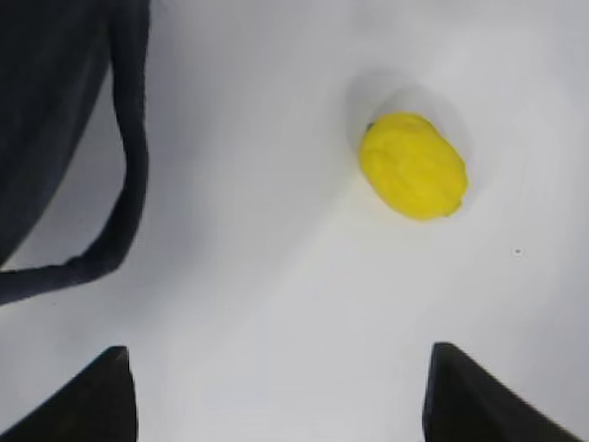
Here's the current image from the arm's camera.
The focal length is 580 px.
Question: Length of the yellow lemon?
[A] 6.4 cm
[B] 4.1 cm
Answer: A

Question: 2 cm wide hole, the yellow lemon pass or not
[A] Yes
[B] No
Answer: B

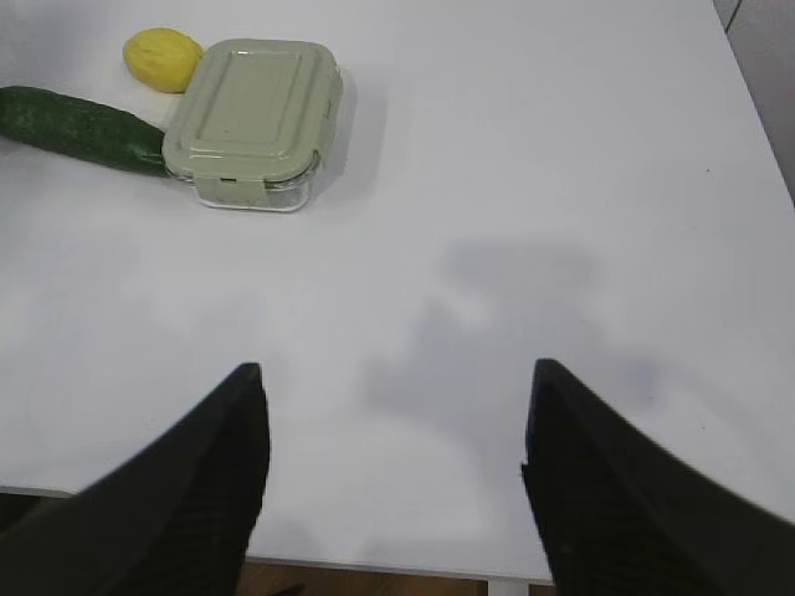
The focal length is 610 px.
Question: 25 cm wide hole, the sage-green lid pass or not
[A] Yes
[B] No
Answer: A

